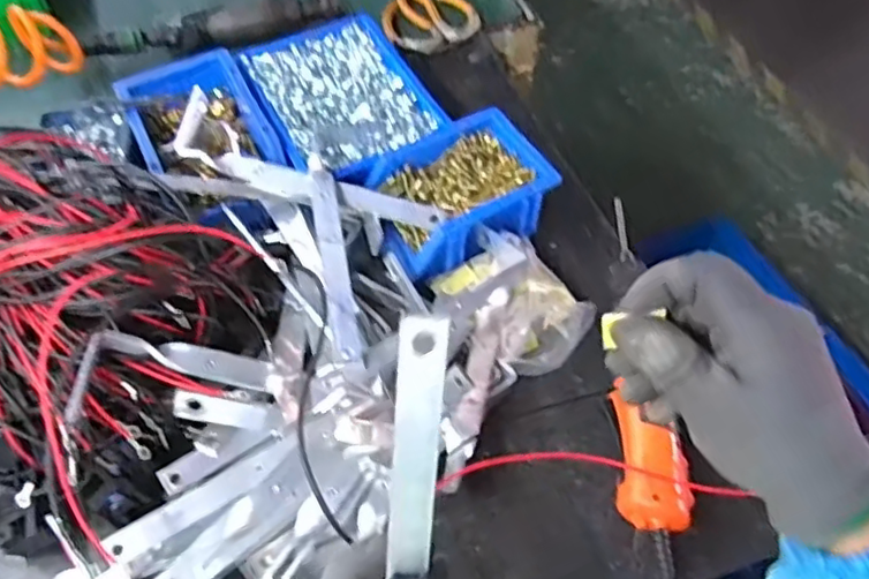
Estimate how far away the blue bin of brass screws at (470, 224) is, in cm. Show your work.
Endpoints: (384, 246), (558, 171)
Physical span ≈ 16.9 cm
Span in the image = sqrt((558 - 384)^2 + (246 - 171)^2) = 189 px
Focal length ≈ 700 px
Distance = focal length * physical span / span in the image = 700 * 16.9 / 189 = 62.6 cm
